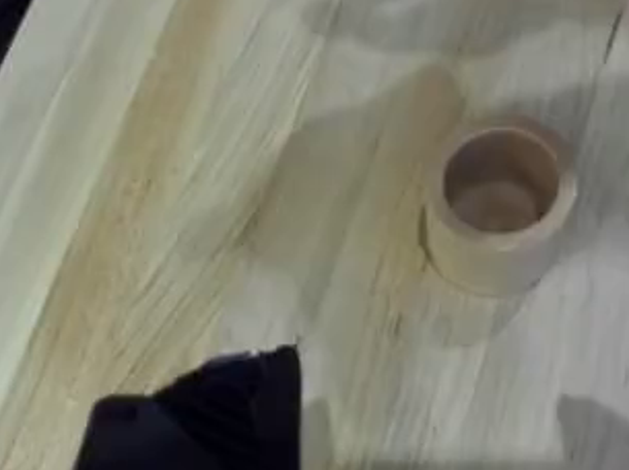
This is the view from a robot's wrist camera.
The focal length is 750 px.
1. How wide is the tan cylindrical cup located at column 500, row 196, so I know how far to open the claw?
5.3 centimetres
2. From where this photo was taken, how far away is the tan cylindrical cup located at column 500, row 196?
33.3 centimetres
